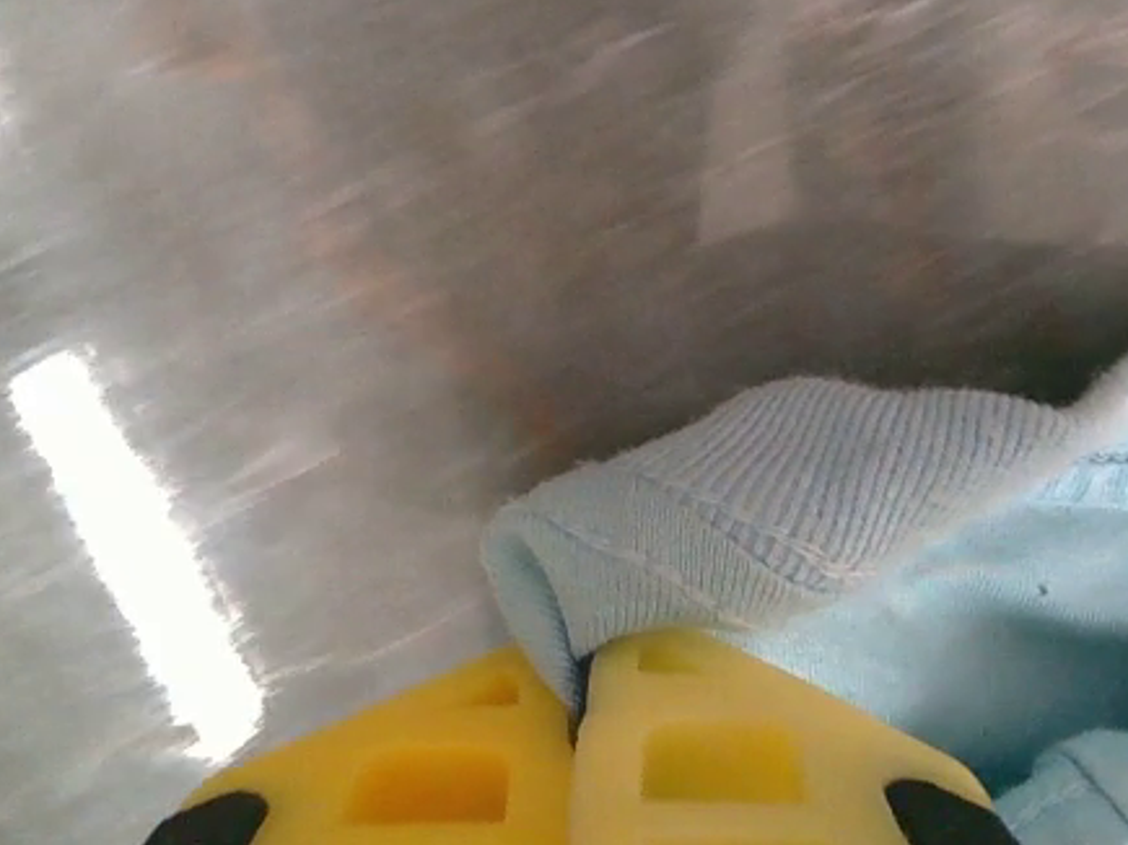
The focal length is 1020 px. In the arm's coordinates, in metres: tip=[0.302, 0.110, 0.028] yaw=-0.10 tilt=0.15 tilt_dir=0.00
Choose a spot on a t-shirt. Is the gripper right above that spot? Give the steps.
T-shirt: at (836, 498)
Where the gripper would land: (554, 553)
Offset right in the picture ≈ 0.023 m
Offset up in the picture ≈ 0.017 m
Picture right, in the arm's axes = (cos(yaw), sin(yaw)) = (cos(-0.10), sin(-0.10)) = (0.995, -0.100)
Picture up, in the arm's axes = (-sin(yaw), cos(yaw)) = (0.100, 0.995)
Move = offset right × picture right + offset up × picture up = 0.023 × (0.995, -0.100) + 0.017 × (0.100, 0.995) = (0.025, 0.015) m
Goal = tip + move = (0.302, 0.110) + (0.025, 0.015) = (0.327, 0.125) m
Length of the move = √(0.025² + 0.015²) = 0.029 m
Lined up (within 0.02 m)? 0.029 ≥ 0.02, so no
